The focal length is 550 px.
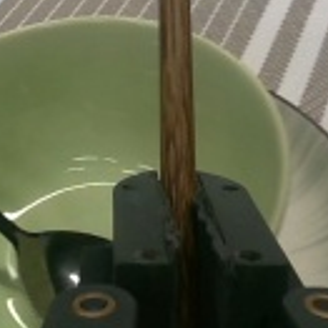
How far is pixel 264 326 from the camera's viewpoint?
0.075 metres

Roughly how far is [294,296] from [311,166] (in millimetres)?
126

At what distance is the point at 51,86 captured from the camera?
187 millimetres

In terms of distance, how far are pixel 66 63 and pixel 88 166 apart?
40 mm

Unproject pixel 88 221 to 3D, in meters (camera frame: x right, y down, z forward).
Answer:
(-0.028, 0.021, 0.196)

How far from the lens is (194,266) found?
0.088 metres

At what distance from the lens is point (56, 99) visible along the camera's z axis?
18.9 cm

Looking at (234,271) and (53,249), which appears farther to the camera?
(53,249)

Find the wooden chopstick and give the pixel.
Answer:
[176,76]

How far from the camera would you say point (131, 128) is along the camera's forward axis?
19.5 centimetres

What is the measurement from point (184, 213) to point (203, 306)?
0.59 inches

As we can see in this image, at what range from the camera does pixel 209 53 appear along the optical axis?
163 mm

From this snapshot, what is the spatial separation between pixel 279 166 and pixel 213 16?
0.588 feet

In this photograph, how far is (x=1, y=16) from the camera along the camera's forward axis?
1.030 feet

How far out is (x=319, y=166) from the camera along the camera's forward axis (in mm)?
190

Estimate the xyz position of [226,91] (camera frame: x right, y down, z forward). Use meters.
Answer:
(0.018, -0.021, 0.161)
